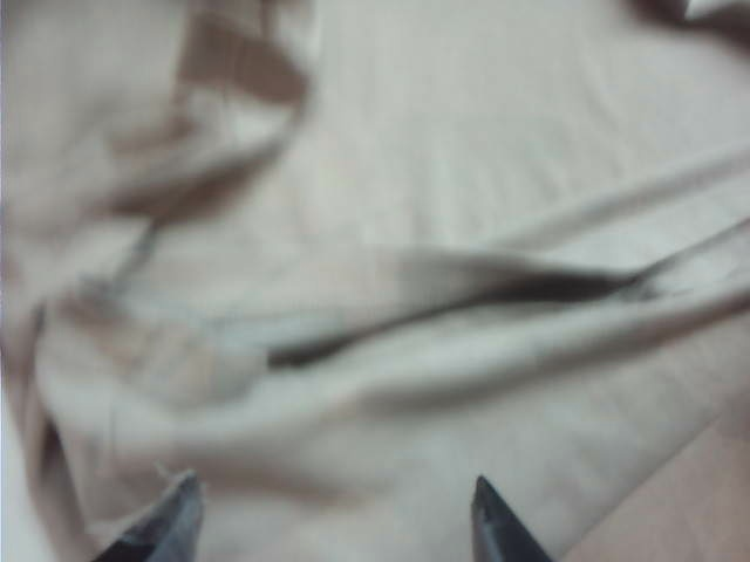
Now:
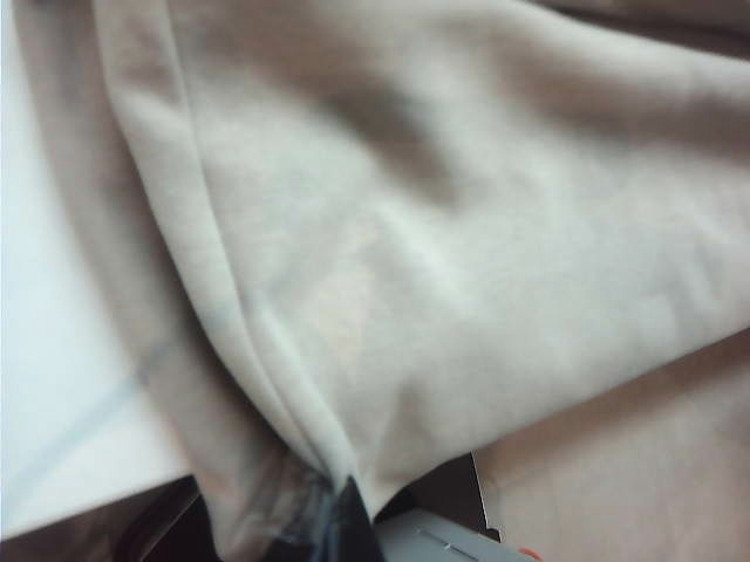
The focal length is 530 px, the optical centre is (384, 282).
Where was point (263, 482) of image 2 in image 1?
out of view
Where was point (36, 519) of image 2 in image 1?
out of view
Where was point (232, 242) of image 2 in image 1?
out of view
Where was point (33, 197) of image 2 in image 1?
out of view
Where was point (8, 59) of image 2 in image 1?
[27, 513]
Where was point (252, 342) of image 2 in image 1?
out of view
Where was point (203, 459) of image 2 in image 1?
out of view
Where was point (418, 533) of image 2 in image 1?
out of view
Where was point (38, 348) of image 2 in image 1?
out of view
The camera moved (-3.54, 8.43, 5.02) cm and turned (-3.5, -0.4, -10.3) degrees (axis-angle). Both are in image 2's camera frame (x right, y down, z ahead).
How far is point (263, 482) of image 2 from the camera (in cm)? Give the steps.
Match in image 1: out of view, so can't triangulate
Estimated depth ≈ 11.3 cm
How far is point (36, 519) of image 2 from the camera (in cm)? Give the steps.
Match in image 1: out of view, so can't triangulate
Estimated depth ≈ 10.7 cm
